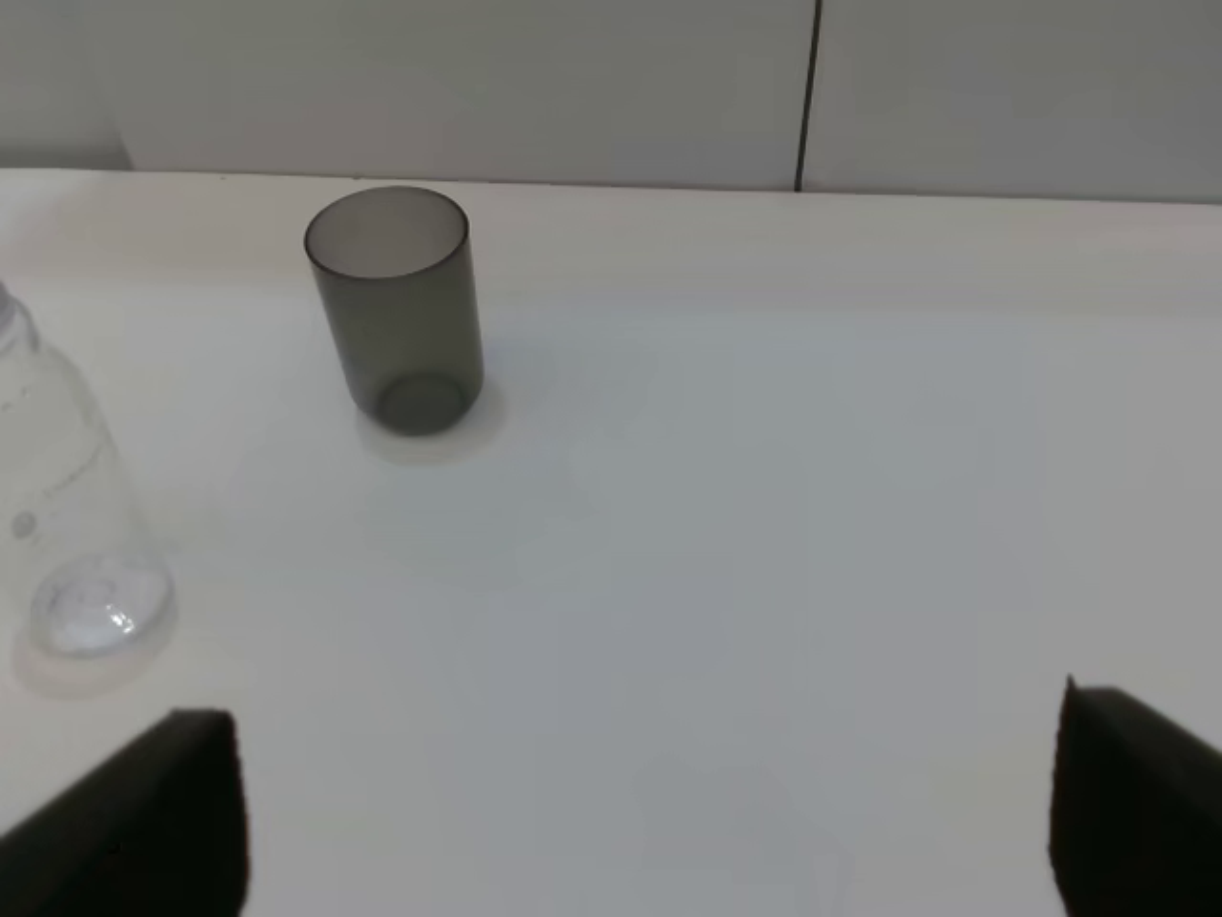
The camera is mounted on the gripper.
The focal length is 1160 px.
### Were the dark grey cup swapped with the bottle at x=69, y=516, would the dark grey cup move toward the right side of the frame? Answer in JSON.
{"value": "no"}

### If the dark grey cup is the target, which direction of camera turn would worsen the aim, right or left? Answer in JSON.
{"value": "right"}

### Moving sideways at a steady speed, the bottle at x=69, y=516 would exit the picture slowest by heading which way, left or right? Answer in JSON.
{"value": "right"}

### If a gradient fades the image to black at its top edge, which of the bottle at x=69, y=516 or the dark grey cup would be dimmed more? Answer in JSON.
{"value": "the dark grey cup"}

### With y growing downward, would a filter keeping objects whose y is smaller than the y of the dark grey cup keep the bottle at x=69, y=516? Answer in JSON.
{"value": "no"}

